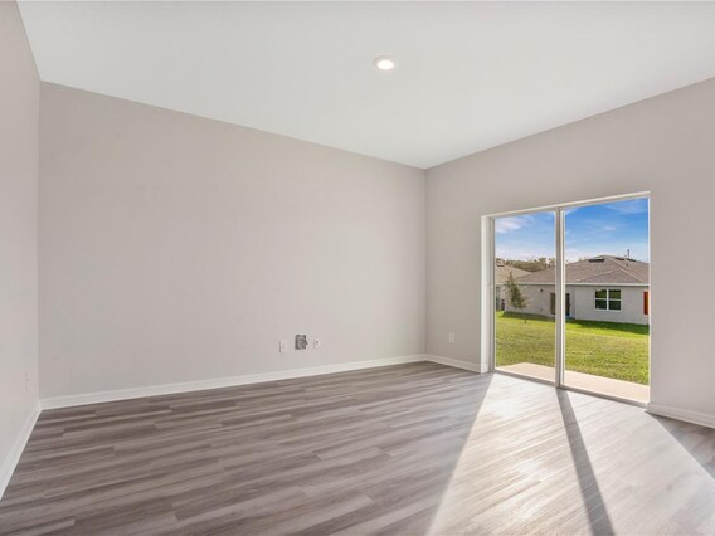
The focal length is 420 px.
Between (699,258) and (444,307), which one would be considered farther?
(444,307)

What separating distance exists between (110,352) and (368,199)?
3.28 m

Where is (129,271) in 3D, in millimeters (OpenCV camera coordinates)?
(-2074, 28, 3931)

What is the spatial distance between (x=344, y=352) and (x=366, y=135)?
2581 mm

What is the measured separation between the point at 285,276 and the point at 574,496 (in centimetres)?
343

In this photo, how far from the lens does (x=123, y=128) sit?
3927 mm

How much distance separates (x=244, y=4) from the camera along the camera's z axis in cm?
253

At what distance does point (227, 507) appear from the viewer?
209cm

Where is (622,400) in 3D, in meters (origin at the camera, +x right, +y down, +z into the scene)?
(2.42, 1.21, 3.77)

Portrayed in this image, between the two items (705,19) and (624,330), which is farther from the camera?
(624,330)

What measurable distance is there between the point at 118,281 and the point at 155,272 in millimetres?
305

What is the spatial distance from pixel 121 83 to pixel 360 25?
7.15ft

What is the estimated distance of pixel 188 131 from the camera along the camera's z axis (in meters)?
4.21

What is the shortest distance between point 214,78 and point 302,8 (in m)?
1.22

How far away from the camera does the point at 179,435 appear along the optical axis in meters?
3.03

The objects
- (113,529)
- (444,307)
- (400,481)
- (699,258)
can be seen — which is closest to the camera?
(113,529)

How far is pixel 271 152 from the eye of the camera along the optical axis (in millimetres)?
4709

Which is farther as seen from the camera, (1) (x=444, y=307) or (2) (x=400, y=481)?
(1) (x=444, y=307)

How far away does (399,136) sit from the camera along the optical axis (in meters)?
4.70

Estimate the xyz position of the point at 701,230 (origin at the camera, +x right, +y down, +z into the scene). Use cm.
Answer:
(271, -29, 322)

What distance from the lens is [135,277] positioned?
13.0 ft

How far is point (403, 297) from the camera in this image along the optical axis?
575 cm

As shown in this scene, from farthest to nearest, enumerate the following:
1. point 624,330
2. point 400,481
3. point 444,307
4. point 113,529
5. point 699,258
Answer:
point 444,307 → point 624,330 → point 699,258 → point 400,481 → point 113,529
